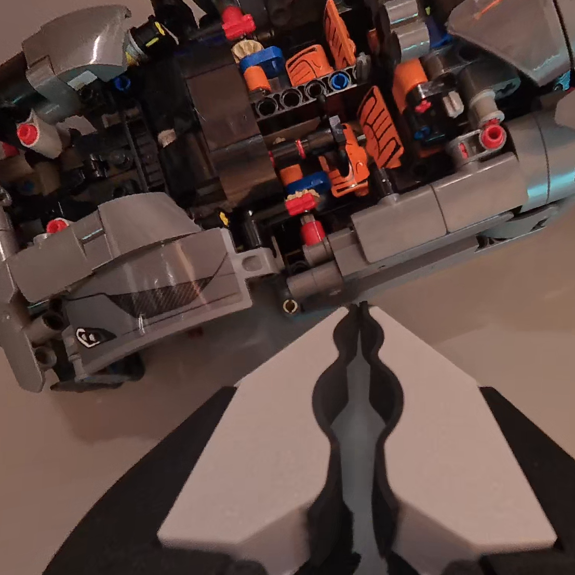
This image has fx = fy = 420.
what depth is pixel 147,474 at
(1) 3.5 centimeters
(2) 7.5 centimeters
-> (2)
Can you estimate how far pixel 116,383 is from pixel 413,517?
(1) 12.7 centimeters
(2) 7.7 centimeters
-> (1)
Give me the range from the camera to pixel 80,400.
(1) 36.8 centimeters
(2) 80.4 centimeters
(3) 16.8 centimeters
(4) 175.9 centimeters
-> (3)
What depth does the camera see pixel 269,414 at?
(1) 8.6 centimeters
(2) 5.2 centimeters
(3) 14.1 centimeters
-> (1)
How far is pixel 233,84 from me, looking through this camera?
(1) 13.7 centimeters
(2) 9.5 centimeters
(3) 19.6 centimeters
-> (1)
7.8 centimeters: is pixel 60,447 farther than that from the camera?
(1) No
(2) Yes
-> (2)
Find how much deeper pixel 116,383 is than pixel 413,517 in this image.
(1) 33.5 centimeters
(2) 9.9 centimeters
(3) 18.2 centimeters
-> (2)
